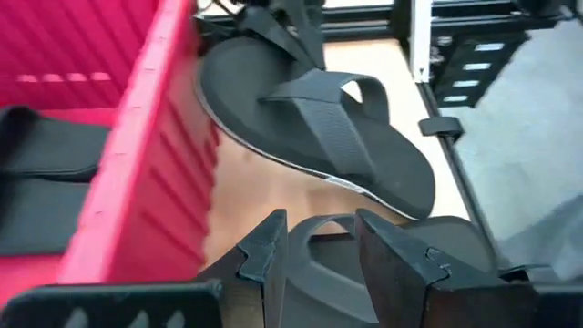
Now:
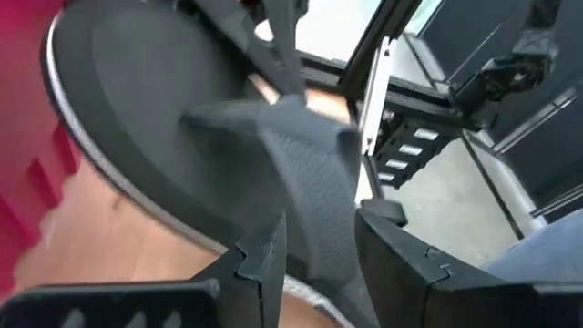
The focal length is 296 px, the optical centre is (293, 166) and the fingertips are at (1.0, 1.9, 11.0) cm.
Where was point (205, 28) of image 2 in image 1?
[263, 41]
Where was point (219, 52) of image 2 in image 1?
[274, 53]
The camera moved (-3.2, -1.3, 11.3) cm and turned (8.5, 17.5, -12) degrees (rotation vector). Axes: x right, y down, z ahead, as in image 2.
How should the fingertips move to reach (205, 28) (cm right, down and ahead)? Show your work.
In image 1: (263, 41)
Lens distortion: small
Without the rotation = (263, 41) rotated by (-8.5, -17.5, 12) degrees = (194, 71)
Disparity in y = 71 - 28 = 43 px
Pixels from centre = 71 - 166 = -95 px
Depth = (focal length * move down - pixels from centre * move ahead) / disparity = (296 * (-1.3) - (-95) * 11.3) / 43 = (-384.8 - (-1073.5)) / 43 = 688.7 / 43 = 16.0 cm
Right of the camera = (x - centre x) * depth / focal length = (205 - 293) * 16.0 / 296 = -4.8 cm
Down from the camera = (y - centre y) * depth / focal length = (28 - 166) * 16.0 / 296 = -7.5 cm
From the fingertips = (right, down, depth) - fingertips = (-4.8, -7.5, 16.0) - (1.0, 1.9, 11.0) = (-5.8, -9.4, 5.0) cm
Would closing now pinch that exact spot? no
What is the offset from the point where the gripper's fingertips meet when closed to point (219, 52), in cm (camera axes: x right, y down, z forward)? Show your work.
In image 1: (274, 53)
Lens distortion: small
Without the rotation = (274, 53) rotated by (-8.5, -17.5, 12) degrees = (203, 85)
Disparity in y = 85 - 52 = 33 px
Pixels from centre = 85 - 166 = -81 px
Depth = (focal length * move down - pixels from centre * move ahead) / disparity = (296 * (-1.3) - (-81) * 11.3) / 33 = (-384.8 - (-915.3)) / 33 = 530.5 / 33 = 16.1 cm
Right of the camera = (x - centre x) * depth / focal length = (219 - 293) * 16.1 / 296 = -4.0 cm
Down from the camera = (y - centre y) * depth / focal length = (52 - 166) * 16.1 / 296 = -6.2 cm
From the fingertips = (right, down, depth) - fingertips = (-4.0, -6.2, 16.1) - (1.0, 1.9, 11.0) = (-5.0, -8.1, 5.1) cm
Would closing now pinch that exact spot? no
